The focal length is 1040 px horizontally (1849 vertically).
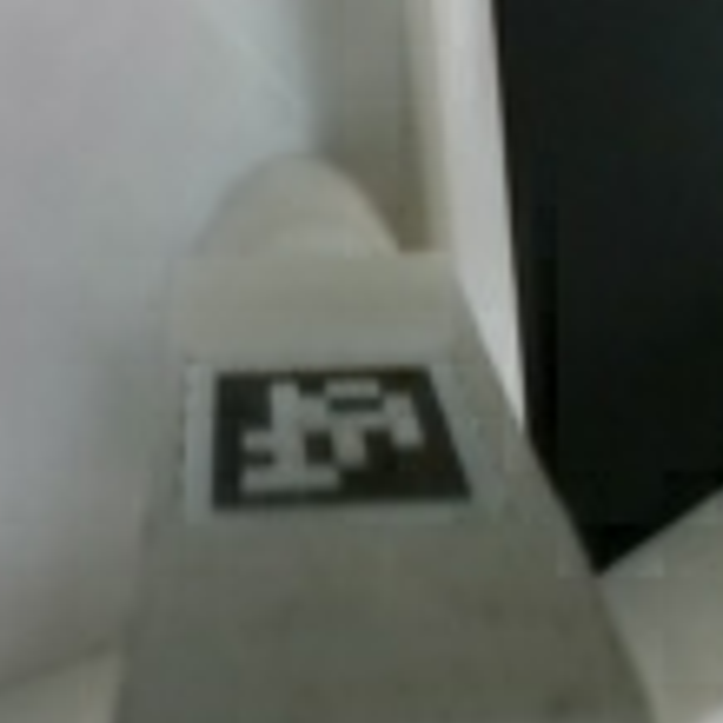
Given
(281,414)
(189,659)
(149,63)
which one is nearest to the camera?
(189,659)

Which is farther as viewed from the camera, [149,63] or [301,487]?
[149,63]

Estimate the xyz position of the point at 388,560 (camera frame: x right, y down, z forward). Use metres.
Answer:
(0.002, 0.008, 0.074)

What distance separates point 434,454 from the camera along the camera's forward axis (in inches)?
3.39

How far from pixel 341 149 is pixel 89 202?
3.5 cm

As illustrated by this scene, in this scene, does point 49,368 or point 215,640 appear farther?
point 49,368

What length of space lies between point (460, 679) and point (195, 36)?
9.0cm

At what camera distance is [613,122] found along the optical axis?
0.151 metres

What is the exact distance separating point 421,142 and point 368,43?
0.43 inches

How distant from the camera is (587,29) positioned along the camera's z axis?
148 mm

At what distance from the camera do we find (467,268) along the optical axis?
15.0 cm

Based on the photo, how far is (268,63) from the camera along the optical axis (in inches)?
5.62

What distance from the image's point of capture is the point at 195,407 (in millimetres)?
92

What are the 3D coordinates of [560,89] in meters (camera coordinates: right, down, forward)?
(0.028, -0.022, 0.149)

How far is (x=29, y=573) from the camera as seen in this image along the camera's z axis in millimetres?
152

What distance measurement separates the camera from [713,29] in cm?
15.0

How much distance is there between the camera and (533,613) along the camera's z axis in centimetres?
7.0

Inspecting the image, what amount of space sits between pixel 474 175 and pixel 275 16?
1.20 inches

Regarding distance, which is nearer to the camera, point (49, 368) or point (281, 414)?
point (281, 414)

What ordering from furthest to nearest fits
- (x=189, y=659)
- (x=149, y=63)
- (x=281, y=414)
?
(x=149, y=63) → (x=281, y=414) → (x=189, y=659)

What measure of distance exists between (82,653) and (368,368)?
0.243ft

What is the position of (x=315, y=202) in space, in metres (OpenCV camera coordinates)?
(-0.006, -0.012, 0.141)

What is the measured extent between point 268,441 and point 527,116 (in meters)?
0.073
